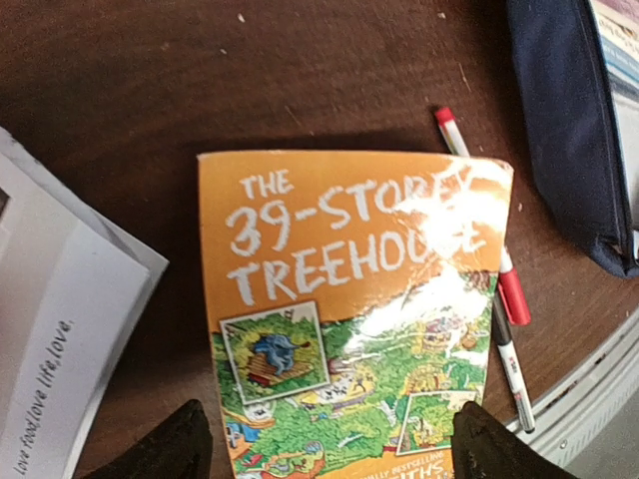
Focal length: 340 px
Prompt: Scanning the photo from the right edge inward, does the book seen at (351, 261) show up later than the red marker seen at (509, 284)?
(A) no
(B) yes
Response: B

Prompt: Suppose the red marker seen at (509, 284) were carried across to the other side of the gripper. Would the gripper then be to the right of it, as the camera sees it?
(A) no
(B) yes
Response: B

